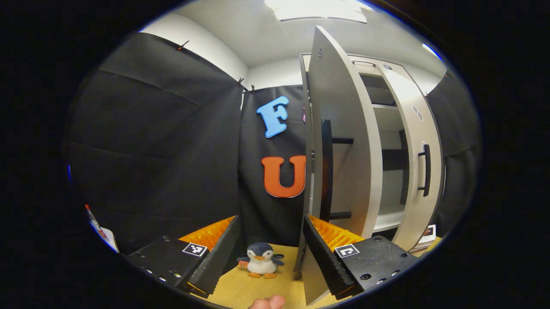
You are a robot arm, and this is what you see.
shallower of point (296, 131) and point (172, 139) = point (172, 139)
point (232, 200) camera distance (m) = 0.816
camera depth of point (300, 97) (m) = 0.941
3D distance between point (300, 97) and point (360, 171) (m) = 0.992
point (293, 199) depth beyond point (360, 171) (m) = 0.700
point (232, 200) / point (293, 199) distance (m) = 0.389
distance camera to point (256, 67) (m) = 1.645
